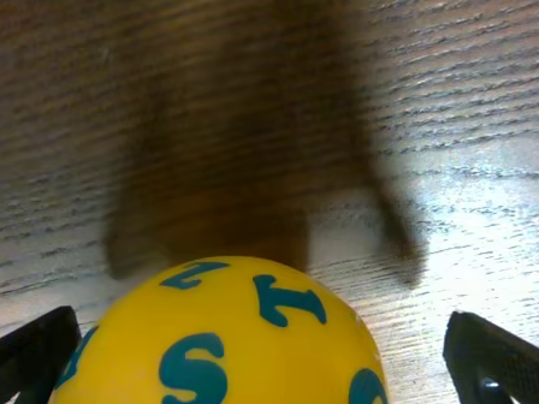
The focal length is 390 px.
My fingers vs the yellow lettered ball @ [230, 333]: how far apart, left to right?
For the yellow lettered ball @ [230, 333]: 0.5 cm to the left.
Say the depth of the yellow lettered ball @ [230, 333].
About 5.9 cm from the camera.
